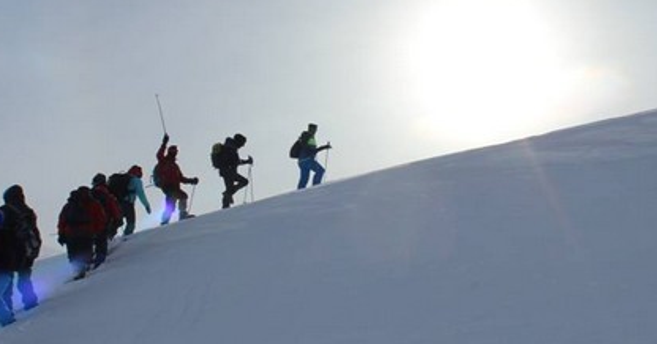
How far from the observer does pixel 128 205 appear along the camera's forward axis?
48.4ft

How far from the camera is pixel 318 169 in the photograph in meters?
19.4

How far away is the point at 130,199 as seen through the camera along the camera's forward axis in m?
14.8

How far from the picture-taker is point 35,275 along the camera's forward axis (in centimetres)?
1435

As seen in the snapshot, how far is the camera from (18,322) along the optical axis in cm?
1007

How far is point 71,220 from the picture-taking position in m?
11.6

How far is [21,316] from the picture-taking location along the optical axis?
10.4 meters

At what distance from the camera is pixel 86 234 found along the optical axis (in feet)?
38.3

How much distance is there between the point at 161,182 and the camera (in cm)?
1616
